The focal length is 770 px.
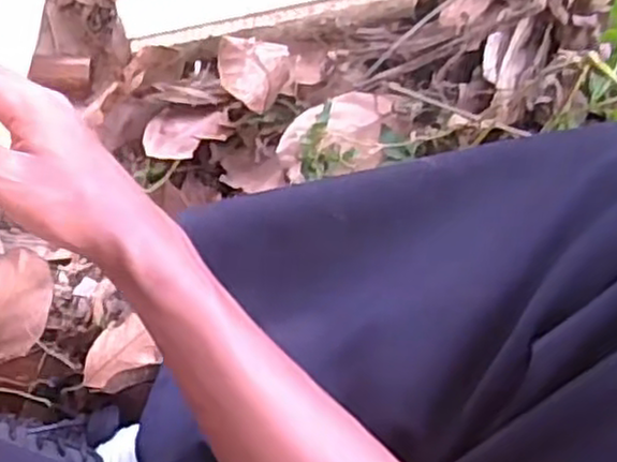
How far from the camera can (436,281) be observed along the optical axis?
1.340 ft

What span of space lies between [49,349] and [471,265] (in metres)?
0.299

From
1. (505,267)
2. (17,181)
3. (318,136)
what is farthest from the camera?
(318,136)

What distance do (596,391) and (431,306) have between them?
0.087 metres

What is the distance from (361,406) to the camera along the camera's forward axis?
0.402 m

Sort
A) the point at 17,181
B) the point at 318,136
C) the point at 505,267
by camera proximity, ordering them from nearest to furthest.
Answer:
the point at 17,181 → the point at 505,267 → the point at 318,136

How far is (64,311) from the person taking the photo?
0.543m

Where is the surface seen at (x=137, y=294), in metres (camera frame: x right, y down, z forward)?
(-0.080, 0.030, 0.356)

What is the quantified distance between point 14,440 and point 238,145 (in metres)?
0.262

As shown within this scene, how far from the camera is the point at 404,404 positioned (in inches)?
15.31

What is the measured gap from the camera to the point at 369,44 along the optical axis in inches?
22.34

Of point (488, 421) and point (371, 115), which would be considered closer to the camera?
point (488, 421)

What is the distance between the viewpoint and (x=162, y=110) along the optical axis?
0.568m

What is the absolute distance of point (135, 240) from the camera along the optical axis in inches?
14.03

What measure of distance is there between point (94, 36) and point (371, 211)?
27.1cm

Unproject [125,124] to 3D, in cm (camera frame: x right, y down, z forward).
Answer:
(-13.8, -8.0, 56.6)

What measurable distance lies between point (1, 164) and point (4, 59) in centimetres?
21.9

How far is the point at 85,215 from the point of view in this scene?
1.156 ft

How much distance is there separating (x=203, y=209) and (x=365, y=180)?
0.369ft

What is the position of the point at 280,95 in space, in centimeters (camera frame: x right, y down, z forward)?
(-2.1, -9.8, 56.3)

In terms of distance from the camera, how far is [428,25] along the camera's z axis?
0.561m

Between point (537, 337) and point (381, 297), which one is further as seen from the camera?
point (381, 297)

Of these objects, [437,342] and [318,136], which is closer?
[437,342]
